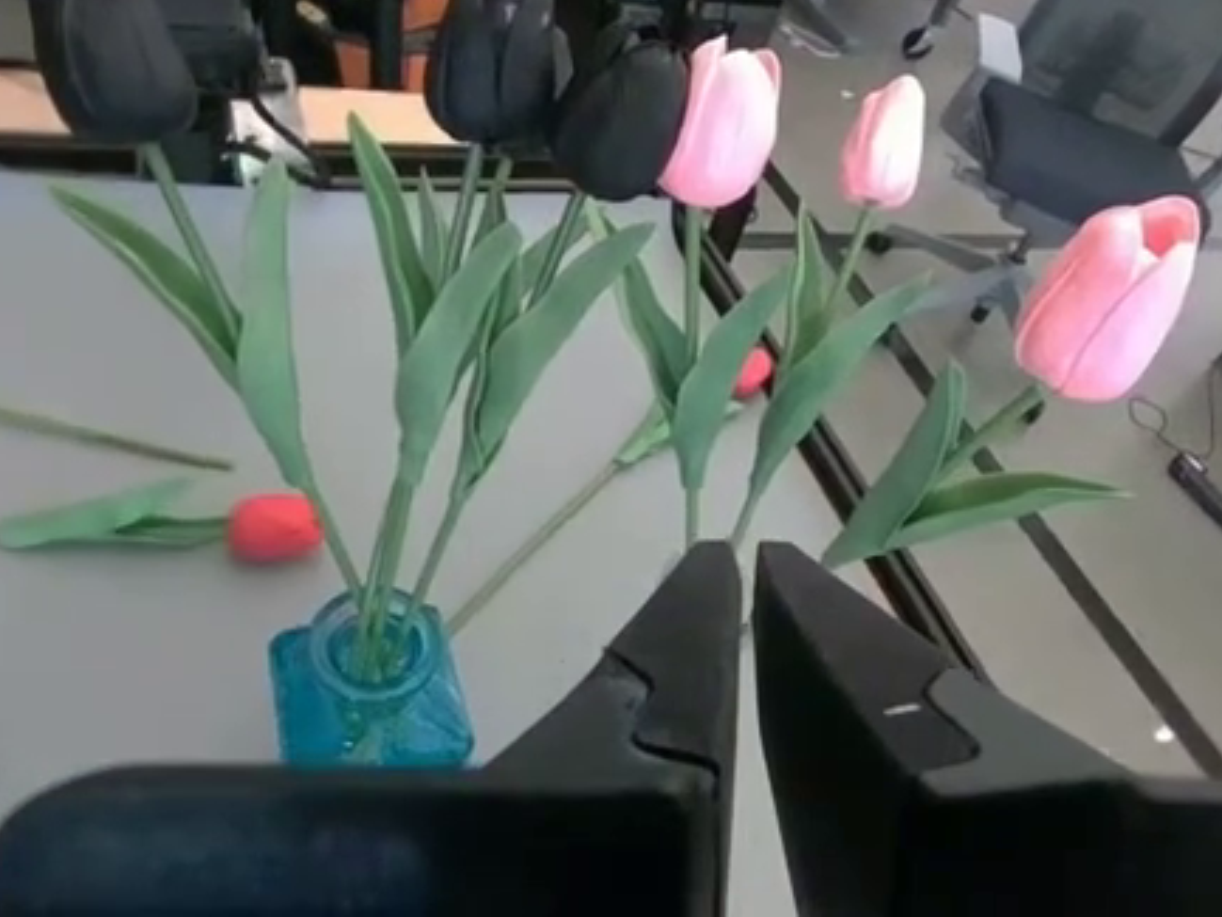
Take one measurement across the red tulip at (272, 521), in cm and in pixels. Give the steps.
Real span ≈ 3.4 cm
Endpoints: (270, 494), (276, 561)
Apparent span = √((276 − 270)² + (561 − 494)²) = 67 px
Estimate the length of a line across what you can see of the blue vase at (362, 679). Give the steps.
Real span ≈ 6.7 cm
Endpoints: (272, 679), (458, 679)
Apparent span = 458 − 272 = 186 px
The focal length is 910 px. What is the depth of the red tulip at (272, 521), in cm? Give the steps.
Depth = focal length × real span ÷ apparent span = 910 × 3.4 ÷ 67 = 46.2 cm
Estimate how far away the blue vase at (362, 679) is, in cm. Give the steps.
Depth = focal length × real span ÷ apparent span = 910 × 6.7 ÷ 186 = 32.8 cm
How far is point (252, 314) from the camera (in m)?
0.263
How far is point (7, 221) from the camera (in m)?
0.567
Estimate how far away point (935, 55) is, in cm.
364.1
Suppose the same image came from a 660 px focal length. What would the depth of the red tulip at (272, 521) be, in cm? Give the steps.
Depth = focal length × real span ÷ apparent span = 660 × 3.4 ÷ 67 = 33.5 cm
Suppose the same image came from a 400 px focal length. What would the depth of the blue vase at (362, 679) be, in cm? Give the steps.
Depth = focal length × real span ÷ apparent span = 400 × 6.7 ÷ 186 = 14.4 cm
